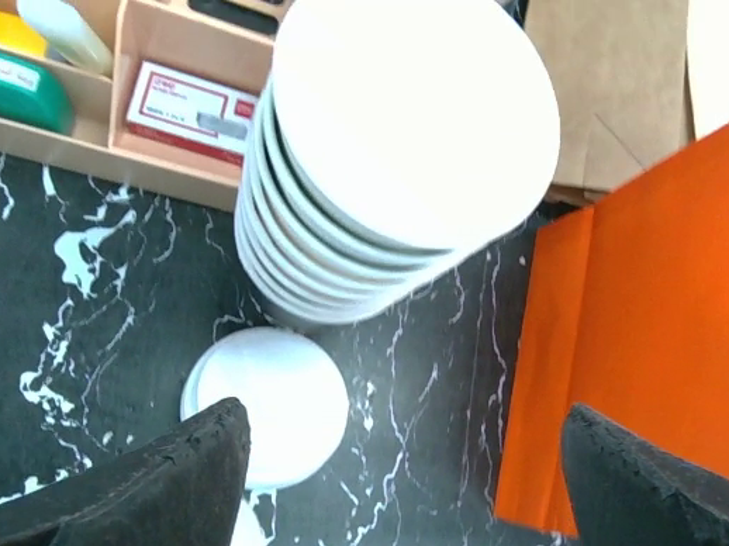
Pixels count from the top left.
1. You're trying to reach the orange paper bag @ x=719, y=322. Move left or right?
right
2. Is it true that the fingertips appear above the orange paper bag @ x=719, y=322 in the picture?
no
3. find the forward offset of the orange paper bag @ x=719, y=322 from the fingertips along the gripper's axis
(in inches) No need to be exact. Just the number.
4
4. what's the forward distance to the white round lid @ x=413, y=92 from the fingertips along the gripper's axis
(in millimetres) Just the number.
85
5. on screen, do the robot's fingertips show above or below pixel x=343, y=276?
below
